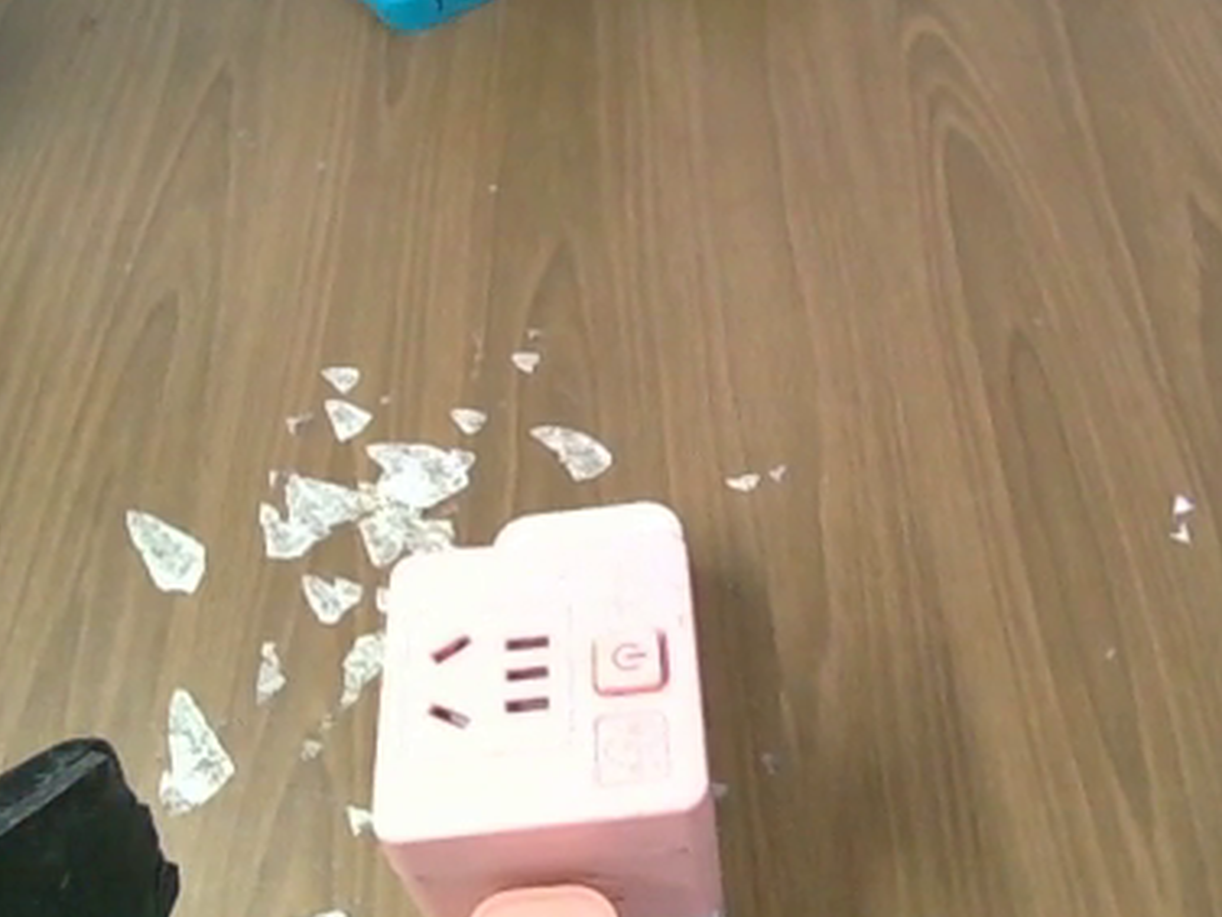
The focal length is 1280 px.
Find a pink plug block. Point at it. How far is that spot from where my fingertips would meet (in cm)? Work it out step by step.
Where the fingertips would meet: pixel (752, 809), depth ≈ 9.6 cm
Pink plug block: pixel (541, 700), depth ≈ 23.2 cm
Ahead = object depth - fingertip depth = 23.2 - 9.6 = 13.6 cm
Right of the fingertips ≈ -3.8 cm
Down from the fingertips ≈ 2.7 cm
Distance = √(ahead² + right² + down²) = √(13.6² + (-3.8)² + 2.7²) = 14.4 cm
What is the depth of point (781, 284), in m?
0.419
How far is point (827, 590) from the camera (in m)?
0.347
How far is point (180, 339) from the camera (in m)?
0.415
